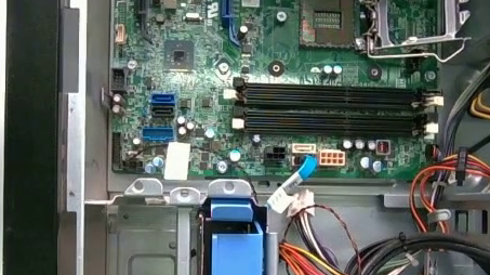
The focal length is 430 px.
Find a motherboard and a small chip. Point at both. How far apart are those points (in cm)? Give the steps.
Motherboard: pixel (241, 61), depth ≈ 31.3 cm
Small chip: pixel (250, 0), depth ≈ 31.4 cm
Gap across the image ≈ 4.6 cm
Depth gap = 31.4 - 31.3 = 0.1 cm
Straight-line distance = √(gap across the image² + depth gap²) = √(4.6² + 0.1²) = 4.6 cm
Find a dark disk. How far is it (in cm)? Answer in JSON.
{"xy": [277, 66], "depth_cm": 31.4}
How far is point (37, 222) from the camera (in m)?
0.152
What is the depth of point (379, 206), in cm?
33.0
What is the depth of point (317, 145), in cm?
31.4
